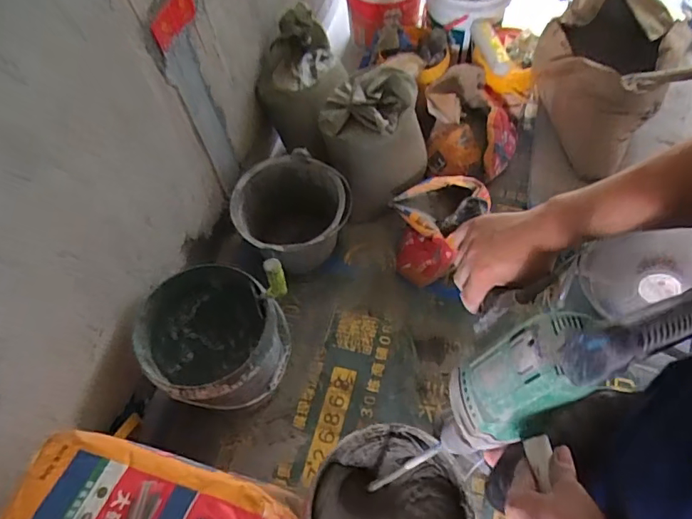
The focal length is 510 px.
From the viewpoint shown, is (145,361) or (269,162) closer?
(145,361)

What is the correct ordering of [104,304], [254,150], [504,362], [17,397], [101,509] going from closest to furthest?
[504,362], [101,509], [17,397], [104,304], [254,150]

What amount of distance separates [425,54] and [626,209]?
1476 millimetres

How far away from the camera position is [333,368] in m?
1.452

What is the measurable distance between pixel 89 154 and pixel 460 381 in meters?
0.785

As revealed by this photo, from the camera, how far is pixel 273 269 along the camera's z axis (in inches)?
43.14

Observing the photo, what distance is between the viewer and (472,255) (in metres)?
0.548

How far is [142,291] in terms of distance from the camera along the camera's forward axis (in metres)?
1.237

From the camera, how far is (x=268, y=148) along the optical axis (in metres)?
1.668

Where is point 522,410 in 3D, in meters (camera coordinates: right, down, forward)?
(0.171, 0.147, 0.485)

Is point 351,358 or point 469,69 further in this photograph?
point 469,69

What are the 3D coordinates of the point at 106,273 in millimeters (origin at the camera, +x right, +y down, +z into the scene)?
(-494, 29, 1115)

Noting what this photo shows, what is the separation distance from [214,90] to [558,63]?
38.18 inches

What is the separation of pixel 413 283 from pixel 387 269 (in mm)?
108

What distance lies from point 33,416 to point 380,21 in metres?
1.573

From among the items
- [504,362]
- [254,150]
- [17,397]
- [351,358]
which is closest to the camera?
[504,362]

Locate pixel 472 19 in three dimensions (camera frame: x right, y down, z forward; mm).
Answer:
(432, -819, 1721)

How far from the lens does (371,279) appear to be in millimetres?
1598

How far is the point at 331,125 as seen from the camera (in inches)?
57.40

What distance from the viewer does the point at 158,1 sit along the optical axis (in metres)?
1.068

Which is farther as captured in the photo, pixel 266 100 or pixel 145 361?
pixel 266 100

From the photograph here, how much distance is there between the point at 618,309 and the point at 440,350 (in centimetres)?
53.4

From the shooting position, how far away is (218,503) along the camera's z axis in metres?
0.819
